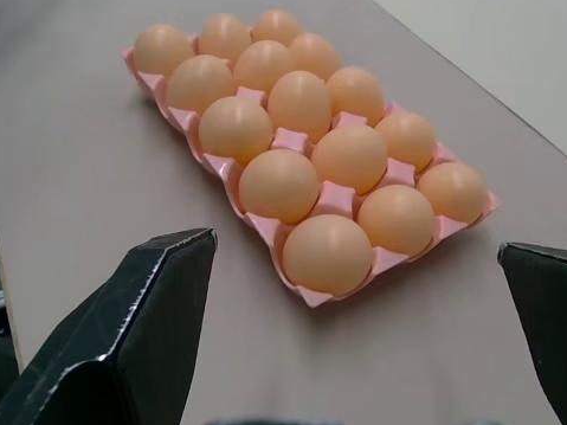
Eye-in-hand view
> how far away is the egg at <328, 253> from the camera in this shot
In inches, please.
8.3 in
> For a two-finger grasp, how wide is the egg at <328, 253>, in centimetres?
4.1 cm
